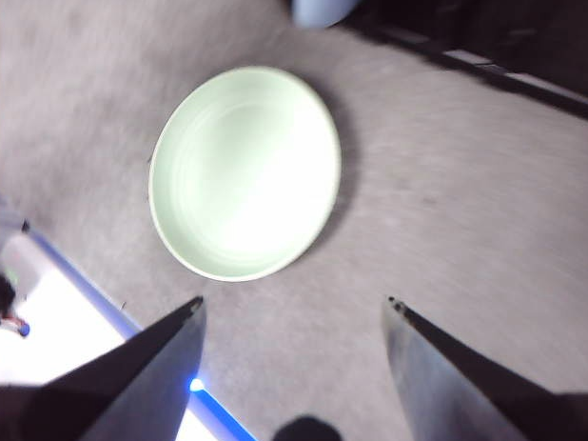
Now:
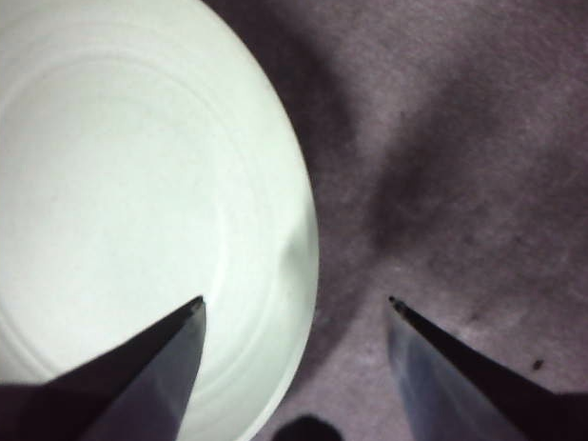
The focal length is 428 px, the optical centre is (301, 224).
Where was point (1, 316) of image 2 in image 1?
[192, 223]
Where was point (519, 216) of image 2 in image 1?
[414, 143]
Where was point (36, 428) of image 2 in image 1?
on the gripper
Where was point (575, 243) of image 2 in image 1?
[434, 150]
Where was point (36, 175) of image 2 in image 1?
[218, 157]
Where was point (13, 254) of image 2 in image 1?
[202, 194]
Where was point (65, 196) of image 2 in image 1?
[231, 164]
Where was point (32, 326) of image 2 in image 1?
[207, 227]
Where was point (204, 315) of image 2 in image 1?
on the gripper
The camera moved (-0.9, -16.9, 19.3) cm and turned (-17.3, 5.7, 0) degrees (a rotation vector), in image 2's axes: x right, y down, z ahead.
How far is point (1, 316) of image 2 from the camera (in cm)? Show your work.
Same point in image 1: (192, 223)
Lens distortion: small
Corrected for the turn = (192, 223) rotated by (17.3, -5.7, 0) degrees = (138, 87)
Shift in y = 87 - 316 = -229 px
Pixels from centre = 87 - 224 = -137 px
Depth = (focal length * move down - pixels from centre * move ahead) / shift = (428 * (-16.9) - (-137) * 19.3) / (-229) = (-7233.2 - (-2644.1)) / (-229) = -4589.1 / (-229) = 20.0 cm
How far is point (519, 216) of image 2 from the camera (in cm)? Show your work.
Same point in image 1: (414, 143)
Lens distortion: small
Corrected for the turn = (414, 143) rotated by (17.3, -5.7, 0) degrees = (379, 0)
Shift in y = 0 - 216 = -216 px
Pixels from centre = 0 - 224 = -224 px
Depth = (focal length * move down - pixels from centre * move ahead) / shift = (428 * (-16.9) - (-224) * 19.3) / (-216) = (-7233.2 - (-4323.2)) / (-216) = -2910 / (-216) = 13.5 cm
